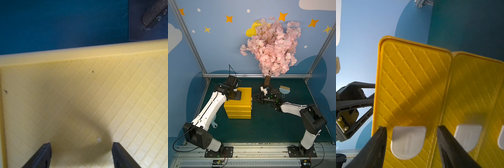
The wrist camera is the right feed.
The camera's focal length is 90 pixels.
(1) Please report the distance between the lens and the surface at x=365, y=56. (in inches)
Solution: 21.6 inches
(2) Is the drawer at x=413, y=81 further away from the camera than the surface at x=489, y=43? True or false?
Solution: false
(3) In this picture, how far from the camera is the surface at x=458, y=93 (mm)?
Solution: 107 millimetres
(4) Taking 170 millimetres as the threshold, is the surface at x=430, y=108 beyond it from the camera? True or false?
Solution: false
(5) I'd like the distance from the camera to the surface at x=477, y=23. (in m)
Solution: 0.262 metres
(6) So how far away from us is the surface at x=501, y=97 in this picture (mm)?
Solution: 129 millimetres
